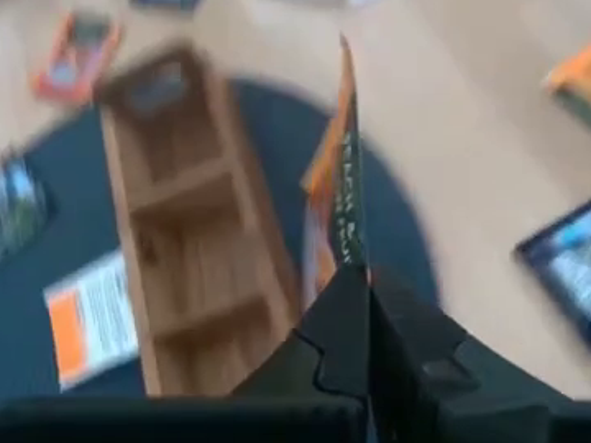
### Do you think pixel [91, 332] or pixel [105, 0] is closer to the camera?
A) pixel [105, 0] B) pixel [91, 332]
B)

### Now determine: pixel [28, 51] or pixel [448, 294], which is farther from the camera?
A) pixel [448, 294] B) pixel [28, 51]
B)

### the depth at pixel [56, 366]?
A) 13.3 inches B) 19.8 inches
A)

### Range to pixel [435, 214]?
A) 6.9 inches B) 11.7 inches
B)

### Is pixel [119, 207] more distant from the camera than 8 inches?
A) No B) Yes
B)

### What distance is there between pixel [448, 294] and pixel [91, 332]?
A) 8.6 inches B) 4.7 inches
A)

